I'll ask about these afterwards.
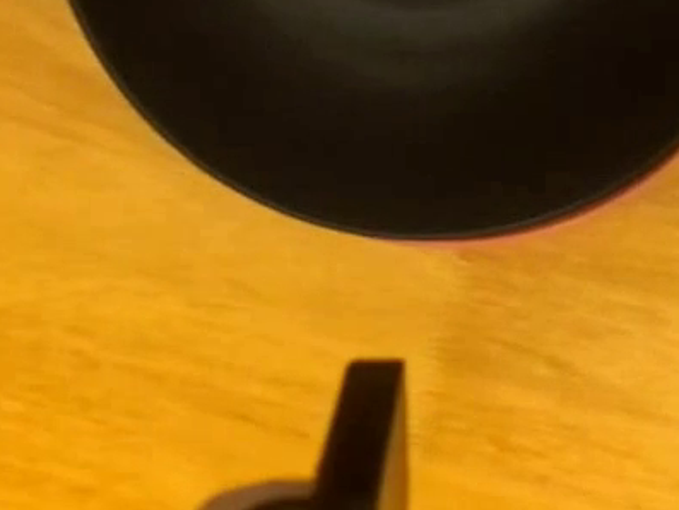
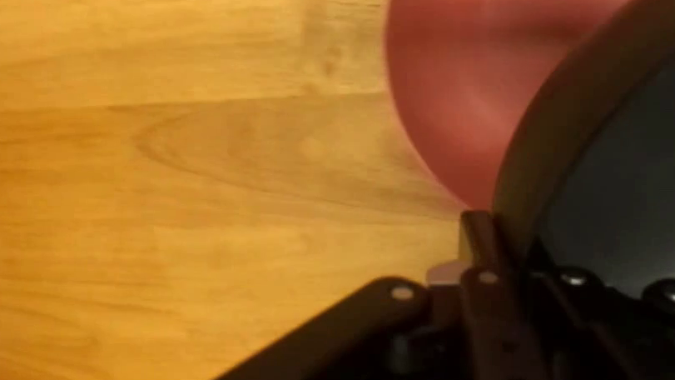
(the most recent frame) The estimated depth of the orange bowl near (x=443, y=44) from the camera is 0.29 m.
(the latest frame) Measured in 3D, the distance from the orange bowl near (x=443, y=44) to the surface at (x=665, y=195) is 0.13 m.
